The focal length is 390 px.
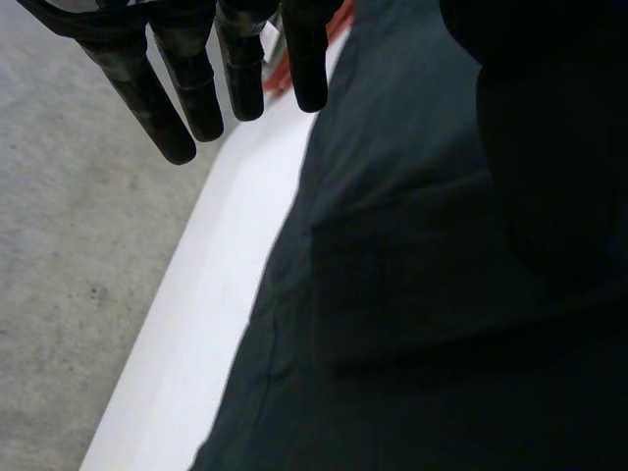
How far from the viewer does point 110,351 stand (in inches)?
19.75

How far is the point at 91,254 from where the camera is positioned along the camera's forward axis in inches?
21.01

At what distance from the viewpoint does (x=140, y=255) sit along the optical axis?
58.8cm

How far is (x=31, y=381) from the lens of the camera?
431 millimetres

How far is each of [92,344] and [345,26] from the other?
0.52 metres

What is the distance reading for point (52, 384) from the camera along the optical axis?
444 millimetres

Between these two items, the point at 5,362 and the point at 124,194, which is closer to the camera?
the point at 5,362

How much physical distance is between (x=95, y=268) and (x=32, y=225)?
92mm

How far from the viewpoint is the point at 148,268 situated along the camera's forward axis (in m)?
0.59

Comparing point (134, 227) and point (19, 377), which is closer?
point (19, 377)

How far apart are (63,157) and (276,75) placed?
1.103 ft

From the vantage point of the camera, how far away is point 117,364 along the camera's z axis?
50.1 centimetres

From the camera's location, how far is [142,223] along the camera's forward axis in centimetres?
61.1

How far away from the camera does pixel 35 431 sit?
41.4 centimetres

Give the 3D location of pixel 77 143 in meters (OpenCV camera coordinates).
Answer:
(-0.355, -0.142, 0.571)

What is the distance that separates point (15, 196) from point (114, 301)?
0.595 ft

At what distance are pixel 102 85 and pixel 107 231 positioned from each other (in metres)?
0.26

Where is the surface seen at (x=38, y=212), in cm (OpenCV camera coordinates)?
(-36.3, -3.5, 50.2)

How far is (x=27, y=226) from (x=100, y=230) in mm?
88

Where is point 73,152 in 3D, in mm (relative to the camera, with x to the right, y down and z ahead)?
(-355, -127, 561)
